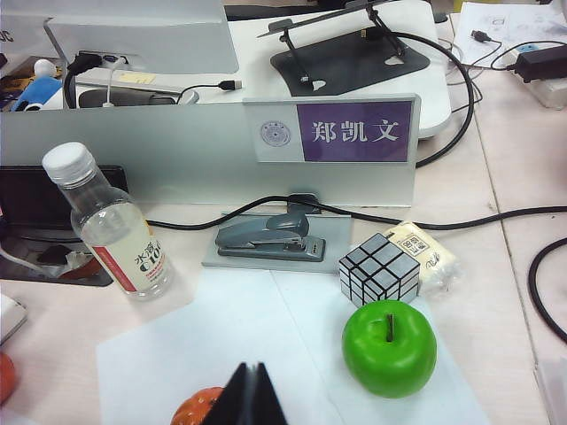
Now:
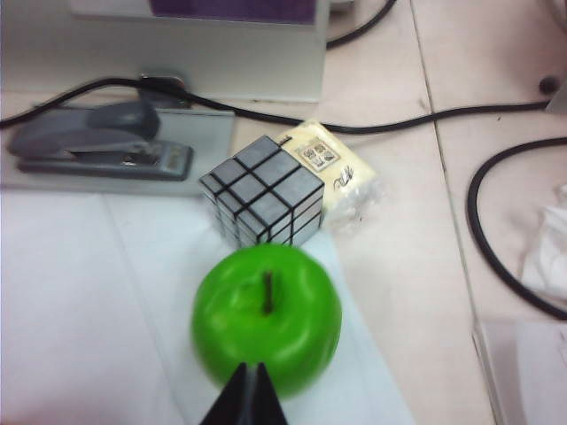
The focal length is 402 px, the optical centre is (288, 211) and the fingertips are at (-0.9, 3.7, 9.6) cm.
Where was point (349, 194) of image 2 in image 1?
[437, 271]
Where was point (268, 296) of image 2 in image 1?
[391, 328]
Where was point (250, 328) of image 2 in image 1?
[380, 347]
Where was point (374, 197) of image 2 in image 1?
[456, 274]
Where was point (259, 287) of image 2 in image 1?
[385, 323]
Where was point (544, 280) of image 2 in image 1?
out of view
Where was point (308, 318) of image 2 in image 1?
[416, 344]
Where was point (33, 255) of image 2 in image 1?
[232, 307]
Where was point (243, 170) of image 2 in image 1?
[366, 255]
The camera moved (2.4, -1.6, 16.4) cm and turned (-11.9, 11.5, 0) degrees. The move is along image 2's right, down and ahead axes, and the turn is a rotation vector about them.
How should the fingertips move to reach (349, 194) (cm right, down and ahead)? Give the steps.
Same point in image 1: (437, 271)
Lens distortion: small
With the camera's turn undone = (437, 271) rotated by (11.9, -11.5, 0) degrees = (349, 186)
Shift in y = 186 − 194 = -8 px, too small to triangulate
Depth ≈ 28.4 cm
Right of the camera = (x − centre x) × depth / focal length = (349 − 288) × 28.4 / 402 = 4.3 cm
Down from the camera = (y − centre y) × depth / focal length = (194 − 211) × 28.4 / 402 = -1.2 cm
From the fingertips = (right, down, depth) − fingertips = (4.3, -1.2, 28.4) − (-0.9, 3.7, 9.6) = (5.2, -4.9, 18.8) cm
Is that point where the fingertips would close? no
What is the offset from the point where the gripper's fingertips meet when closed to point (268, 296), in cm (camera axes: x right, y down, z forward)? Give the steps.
Same point in image 1: (391, 328)
Lens distortion: small
With the camera's turn undone = (391, 328) rotated by (11.9, -11.5, 0) degrees = (306, 239)
Shift in y = 239 − 296 = -57 px
Pixels from centre = 239 − 211 = 28 px
Depth = (focal length × move down − pixels from centre × move ahead) / shift = (402 × (-1.6) − 28 × 16.4) / (-57) = (-643.2 − 459.2) / (-57) = -1102.4 / (-57) = 19.3 cm
Right of the camera = (x − centre x) × depth / focal length = (268 − 288) × 19.3 / 402 = -1.0 cm
Down from the camera = (y − centre y) × depth / focal length = (296 − 211) × 19.3 / 402 = 4.1 cm
From the fingertips = (right, down, depth) − fingertips = (-1.0, 4.1, 19.3) − (-0.9, 3.7, 9.6) = (-0.1, 0.4, 9.7) cm
Is that point where the fingertips would close? no
